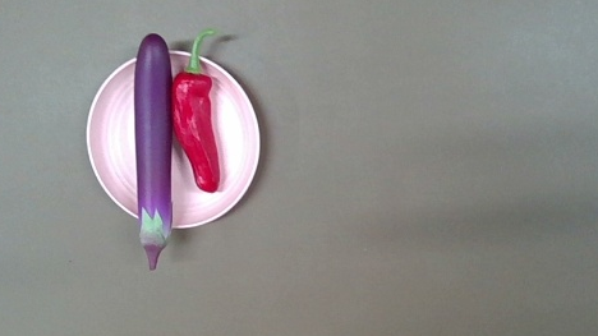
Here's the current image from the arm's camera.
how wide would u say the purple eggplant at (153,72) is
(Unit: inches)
1.4

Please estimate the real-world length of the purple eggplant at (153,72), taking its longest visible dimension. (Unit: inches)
9.9

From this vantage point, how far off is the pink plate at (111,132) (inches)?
22.7

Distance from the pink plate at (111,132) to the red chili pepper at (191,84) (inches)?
4.9

